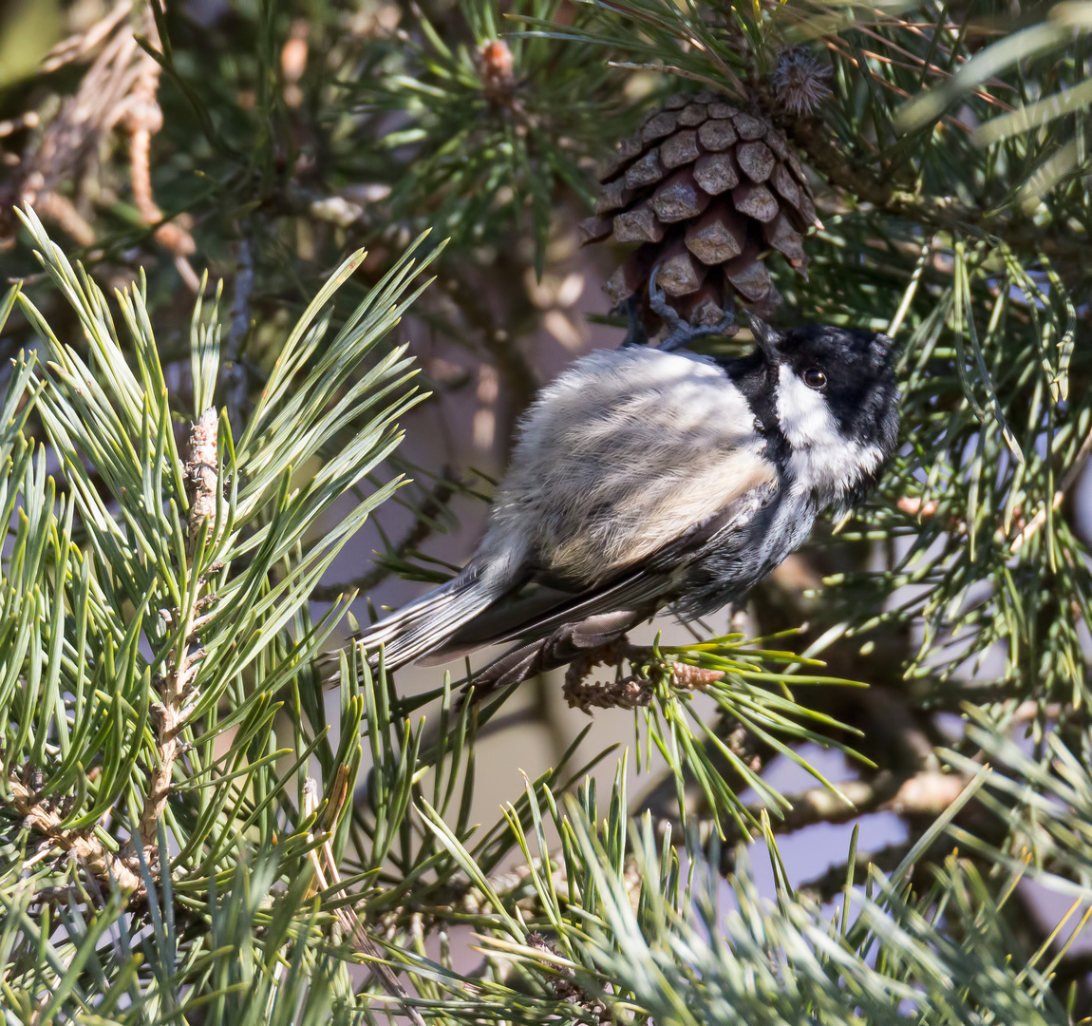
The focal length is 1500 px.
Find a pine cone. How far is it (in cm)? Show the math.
Pixel: (703, 208)
Edge pixels: (648, 321), (733, 104)
Size in pixels = sqrt((733 - 648)^2 + (321 - 104)^2) = 233 px
Actual size: about 3.9 cm
Distance from the camera = focal length * actual size / size in pixels = 1500 * 3.9 / 233 = 25.1 cm
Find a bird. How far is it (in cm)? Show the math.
Pixel: (654, 494)
Edge pixels: (375, 664), (890, 350)
Size in pixels = sqrt((890 - 375)^2 + (664 - 350)^2) = 603 px
Actual size: about 11.9 cm
Distance from the camera = focal length * actual size / size in pixels = 1500 * 11.9 / 603 = 29.6 cm
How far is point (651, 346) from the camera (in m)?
0.290
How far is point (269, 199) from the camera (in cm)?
29.7
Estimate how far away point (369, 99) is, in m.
0.313
